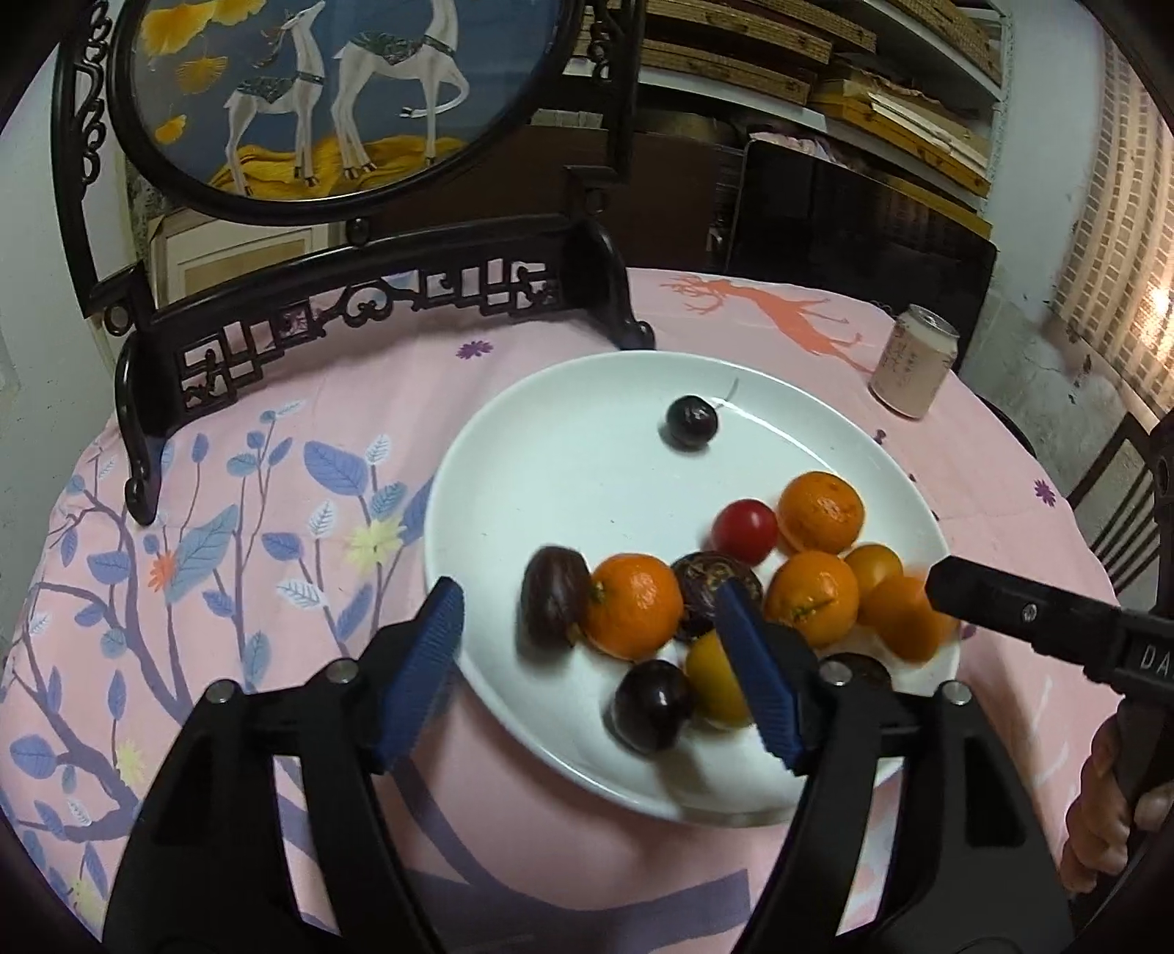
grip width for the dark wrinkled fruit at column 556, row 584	2 centimeters
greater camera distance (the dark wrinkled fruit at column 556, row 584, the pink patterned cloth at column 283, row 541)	the pink patterned cloth
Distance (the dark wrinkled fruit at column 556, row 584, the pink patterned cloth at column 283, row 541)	14 centimeters
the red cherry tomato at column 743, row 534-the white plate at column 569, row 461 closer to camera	the red cherry tomato
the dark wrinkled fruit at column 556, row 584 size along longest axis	3 centimeters
